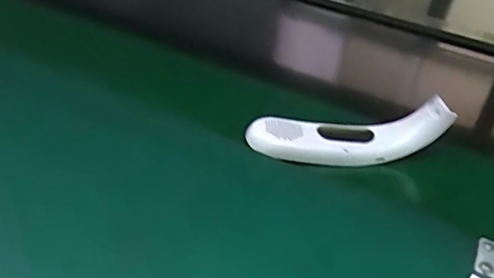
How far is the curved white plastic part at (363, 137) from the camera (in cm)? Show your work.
Opposite edges: (246, 143), (457, 116)
Real span ≈ 21.1 cm
Span in the image = √((457 - 246)² + (143 - 116)²) = 213 px
Focal length ≈ 510 px
Depth = focal length · real span / span in the image = 510 · 21.1 / 213 = 50.5 cm
